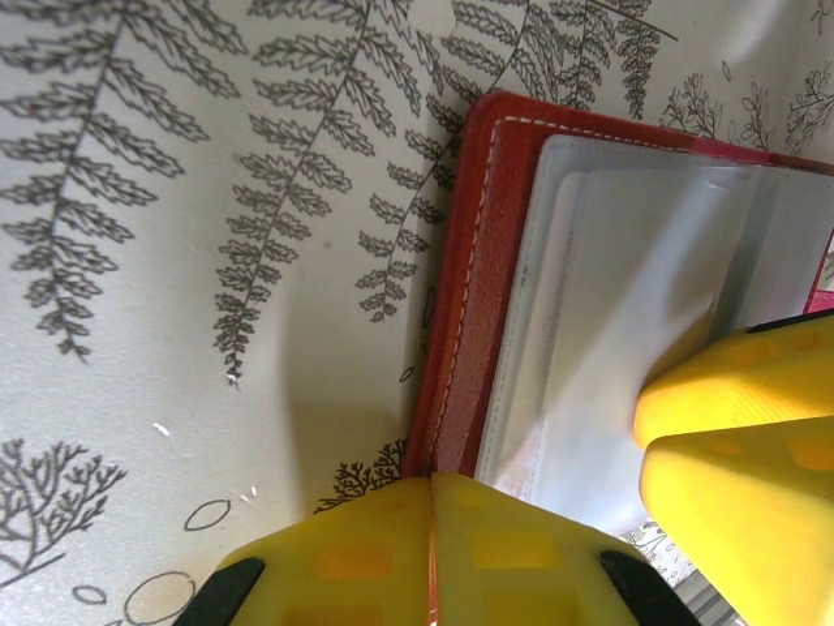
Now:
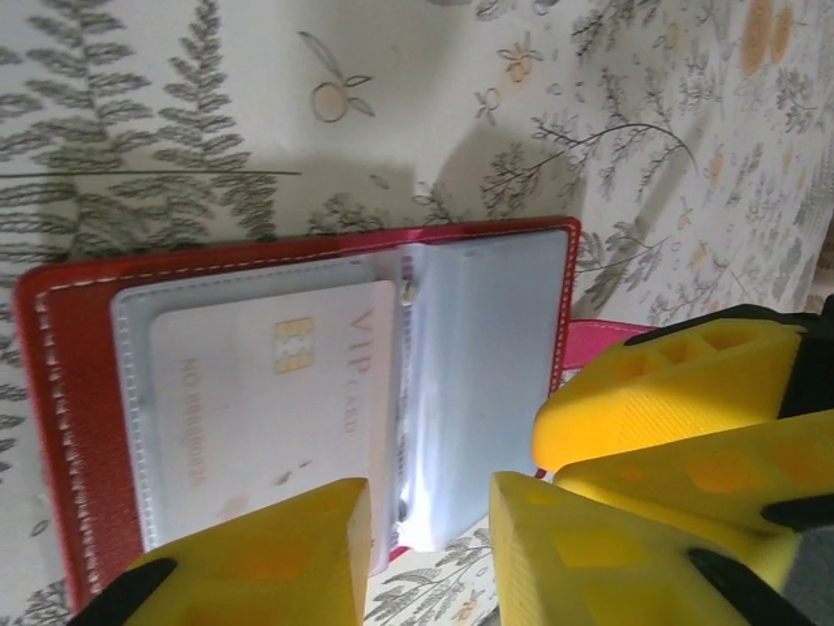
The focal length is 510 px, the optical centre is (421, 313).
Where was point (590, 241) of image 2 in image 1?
out of view
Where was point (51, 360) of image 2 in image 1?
[484, 177]
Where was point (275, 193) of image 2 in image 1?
[655, 56]
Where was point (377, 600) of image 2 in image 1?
hidden
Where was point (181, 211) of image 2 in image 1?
[589, 51]
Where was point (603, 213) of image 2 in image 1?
out of view
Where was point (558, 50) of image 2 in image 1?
out of view
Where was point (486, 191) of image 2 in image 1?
[793, 110]
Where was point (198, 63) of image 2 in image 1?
out of view
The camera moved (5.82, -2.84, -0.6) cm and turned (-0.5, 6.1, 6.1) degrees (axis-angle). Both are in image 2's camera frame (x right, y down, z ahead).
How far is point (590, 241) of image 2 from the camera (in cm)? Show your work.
Match in image 1: out of view, so can't triangulate
Depth ≈ 19.6 cm
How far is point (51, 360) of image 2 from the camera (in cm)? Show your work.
Match in image 1: (484, 177)
Lens distortion: small
Corrected for the turn = (484, 177) rotated by (0.5, -6.1, -6.1) degrees = (415, 170)
Shift in x = 415 - 51 = 364 px
Pixels from centre = 415 - 421 = -6 px
Depth = (focal length × move right - pixels from centre × move ahead) / shift = (510 × 5.82 - (-6) × (-0.6)) / 364 = (2968.2 - 3.6) / 364 = 2964.6 / 364 = 8.1 cm
